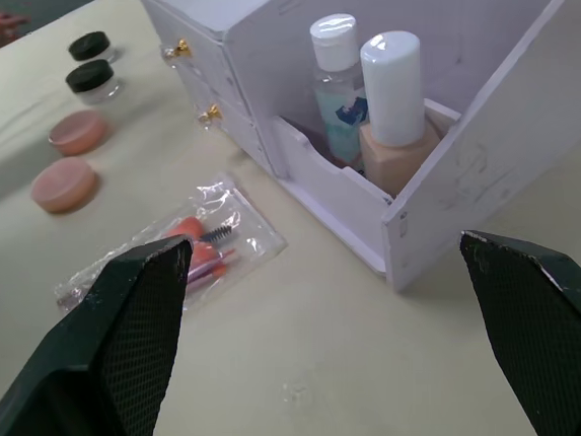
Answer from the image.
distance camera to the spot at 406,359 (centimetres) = 20.4
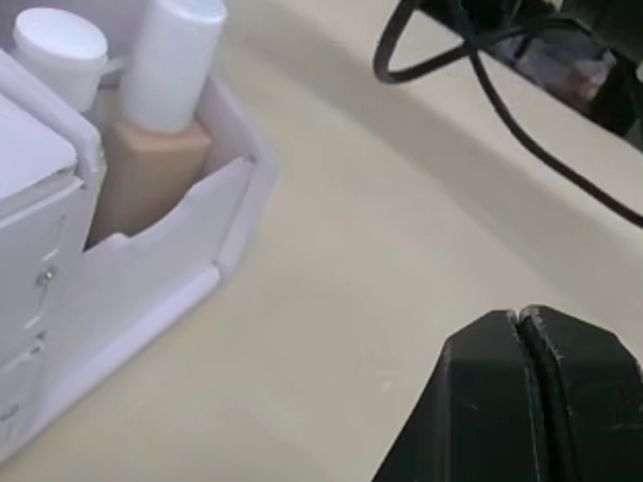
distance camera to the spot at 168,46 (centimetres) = 25.9
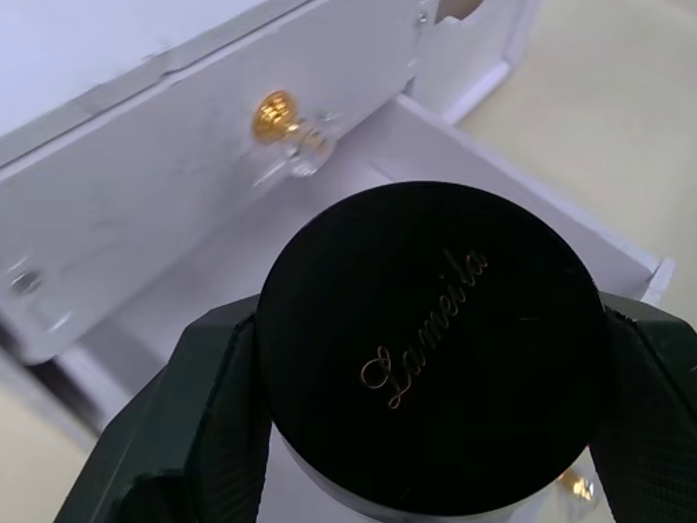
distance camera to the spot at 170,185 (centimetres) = 11.9
